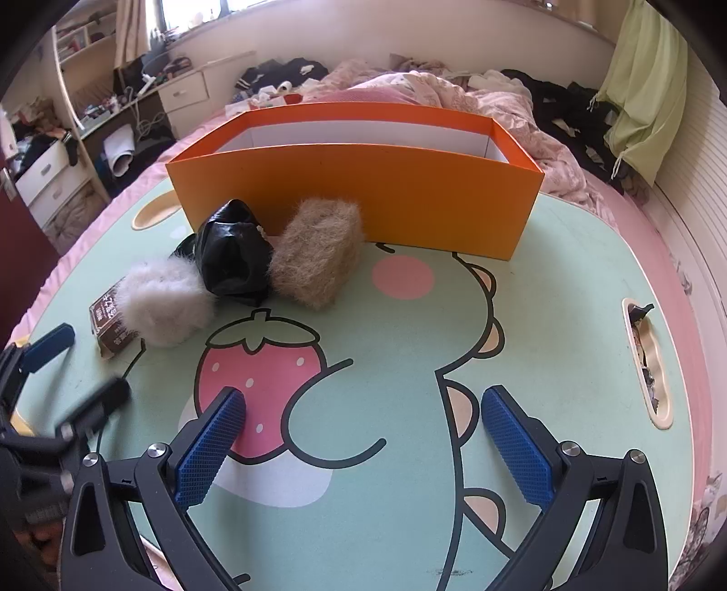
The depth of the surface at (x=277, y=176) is 15.5 centimeters.
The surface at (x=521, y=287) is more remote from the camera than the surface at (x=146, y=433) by 5.4 centimeters.
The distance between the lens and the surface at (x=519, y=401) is 11.6 centimeters.
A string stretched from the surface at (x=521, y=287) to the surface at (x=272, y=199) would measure 18.0 centimeters.
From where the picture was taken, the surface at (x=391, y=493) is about 9.5 centimeters away.
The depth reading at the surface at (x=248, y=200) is 17.4 centimeters.
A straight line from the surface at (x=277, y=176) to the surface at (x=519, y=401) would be 19.0 centimeters long.
